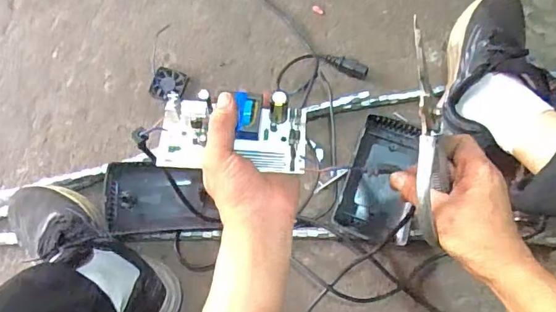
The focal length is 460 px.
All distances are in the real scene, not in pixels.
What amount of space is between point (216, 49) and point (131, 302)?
1.341ft

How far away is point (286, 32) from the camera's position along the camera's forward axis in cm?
74.9

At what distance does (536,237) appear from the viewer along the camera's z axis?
2.082 feet

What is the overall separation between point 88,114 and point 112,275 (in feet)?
0.933

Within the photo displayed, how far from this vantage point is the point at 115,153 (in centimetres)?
70.0

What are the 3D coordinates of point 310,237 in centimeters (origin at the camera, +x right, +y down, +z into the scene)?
(4.5, 11.5, 65.2)

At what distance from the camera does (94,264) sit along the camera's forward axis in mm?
538

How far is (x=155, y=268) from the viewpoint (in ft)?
2.020

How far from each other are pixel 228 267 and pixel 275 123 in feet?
0.484

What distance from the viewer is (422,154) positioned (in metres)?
0.386

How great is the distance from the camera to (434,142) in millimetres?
383

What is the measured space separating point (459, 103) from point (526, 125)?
8.7 centimetres

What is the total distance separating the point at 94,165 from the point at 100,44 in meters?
0.206

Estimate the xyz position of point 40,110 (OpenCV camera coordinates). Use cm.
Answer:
(-36.9, -7.1, 72.3)

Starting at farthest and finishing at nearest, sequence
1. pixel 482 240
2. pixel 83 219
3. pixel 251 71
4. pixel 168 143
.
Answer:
pixel 251 71 → pixel 83 219 → pixel 168 143 → pixel 482 240

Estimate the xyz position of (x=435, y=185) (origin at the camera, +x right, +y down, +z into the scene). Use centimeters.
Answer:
(13.7, 2.6, 40.6)

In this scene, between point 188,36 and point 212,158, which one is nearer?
point 212,158

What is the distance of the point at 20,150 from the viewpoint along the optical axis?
70.3 cm

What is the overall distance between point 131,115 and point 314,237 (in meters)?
0.333

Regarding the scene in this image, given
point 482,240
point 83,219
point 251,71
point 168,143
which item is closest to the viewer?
point 482,240

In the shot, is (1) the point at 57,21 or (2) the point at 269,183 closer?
(2) the point at 269,183

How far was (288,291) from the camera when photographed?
64.3cm
